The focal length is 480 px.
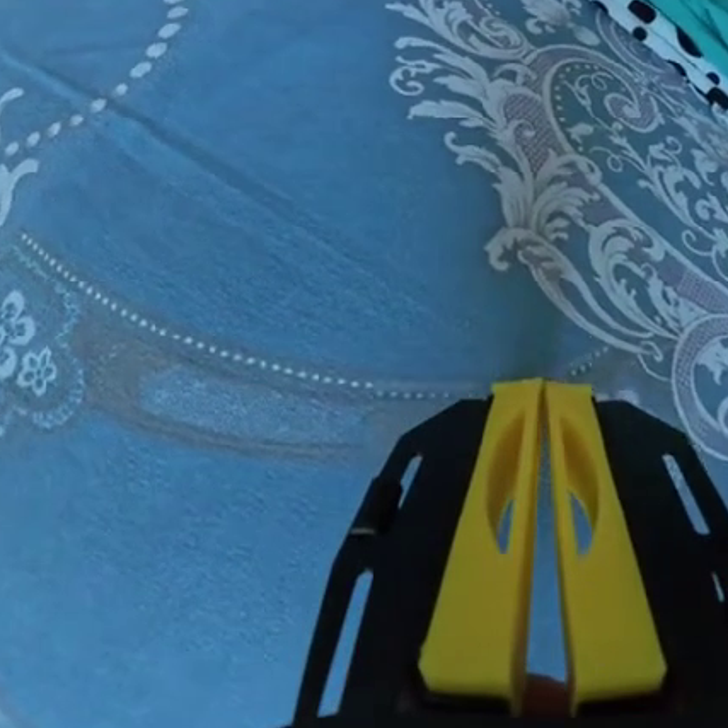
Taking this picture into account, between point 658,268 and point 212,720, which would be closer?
point 212,720

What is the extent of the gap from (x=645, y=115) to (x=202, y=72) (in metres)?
0.44

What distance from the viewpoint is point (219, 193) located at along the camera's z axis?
0.35m

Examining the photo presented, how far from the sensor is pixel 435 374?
0.33 m

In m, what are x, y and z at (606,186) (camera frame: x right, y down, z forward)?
(0.210, -0.170, 0.388)

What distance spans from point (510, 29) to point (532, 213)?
236 mm

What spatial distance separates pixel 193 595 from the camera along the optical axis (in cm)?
28.1

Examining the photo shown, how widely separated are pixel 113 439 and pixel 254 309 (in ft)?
0.41

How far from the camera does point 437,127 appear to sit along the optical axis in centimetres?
38.0

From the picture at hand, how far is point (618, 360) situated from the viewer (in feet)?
1.13

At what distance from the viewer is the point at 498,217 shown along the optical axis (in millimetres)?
364

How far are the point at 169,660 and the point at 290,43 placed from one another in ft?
1.56

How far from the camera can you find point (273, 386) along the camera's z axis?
31.7 cm

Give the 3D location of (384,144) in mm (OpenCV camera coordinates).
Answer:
(7, -174, 371)

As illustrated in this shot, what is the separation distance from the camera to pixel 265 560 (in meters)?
0.29

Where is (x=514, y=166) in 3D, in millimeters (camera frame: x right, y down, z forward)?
(117, -171, 379)

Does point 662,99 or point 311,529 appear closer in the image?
point 311,529

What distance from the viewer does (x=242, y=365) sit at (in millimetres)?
319

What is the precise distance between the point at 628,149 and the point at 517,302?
22.9 cm

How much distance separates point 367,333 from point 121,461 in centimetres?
18.1
